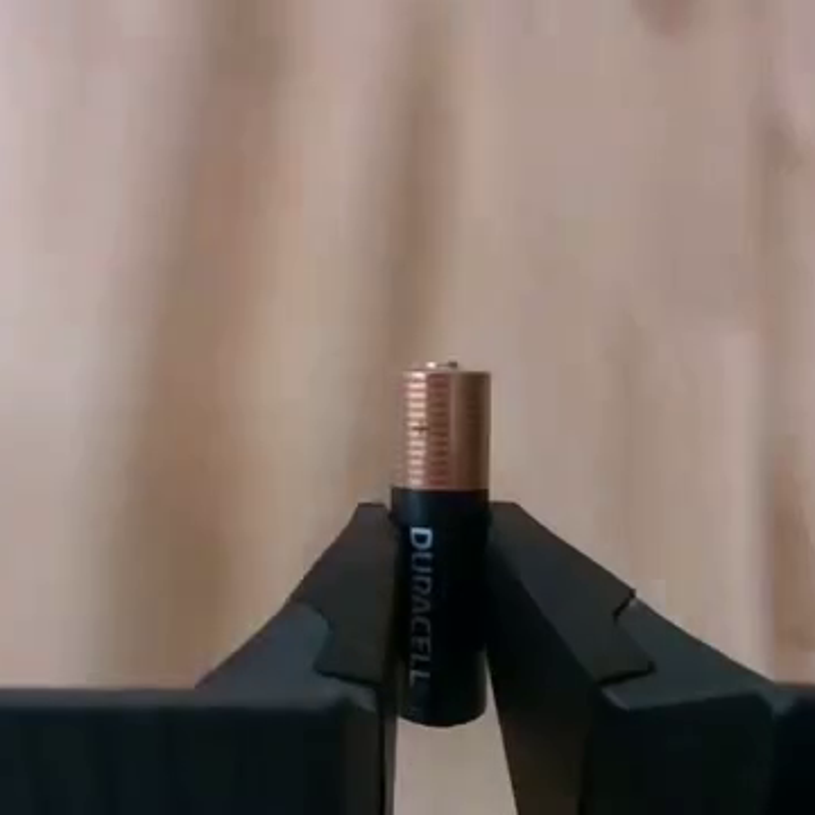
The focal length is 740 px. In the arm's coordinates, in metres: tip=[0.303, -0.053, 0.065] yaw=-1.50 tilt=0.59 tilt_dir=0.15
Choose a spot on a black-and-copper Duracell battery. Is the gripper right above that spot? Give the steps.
Black-and-copper Duracell battery: at (438, 490)
Spot straight below the gripper: (448, 541)
Offset right in the picture ~ -0.002 m
Offset up in the picture ~ 0.005 m
Picture right, in the arm's axes = (cos(yaw), sin(yaw)) = (cos(-1.50), sin(-1.50)) = (0.071, -0.997)
Picture up, in the arm's axes = (-sin(yaw), cos(yaw)) = (0.997, 0.071)
Move = offset right * picture right + offset up * picture up = -0.002 * (0.071, -0.997) + 0.005 * (0.997, 0.071) = (0.005, 0.002) m
New position = tip + move = (0.303, -0.053) + (0.005, 0.002) = (0.308, -0.051) m
Length of the move = sqrt(0.005**2 + 0.002**2) = 0.005 m
Lined up (within 0.02 m)? 0.005 < 0.02, so yes
